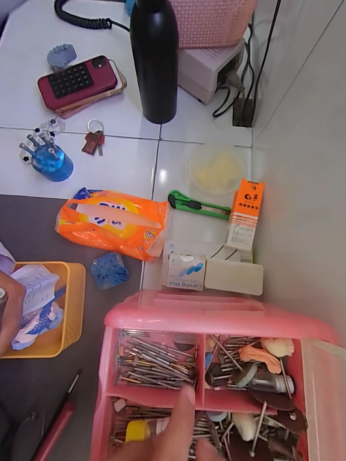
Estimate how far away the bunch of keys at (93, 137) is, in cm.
41.0
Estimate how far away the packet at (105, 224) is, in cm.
34.0
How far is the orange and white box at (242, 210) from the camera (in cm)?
33.9
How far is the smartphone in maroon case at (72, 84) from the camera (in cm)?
41.1
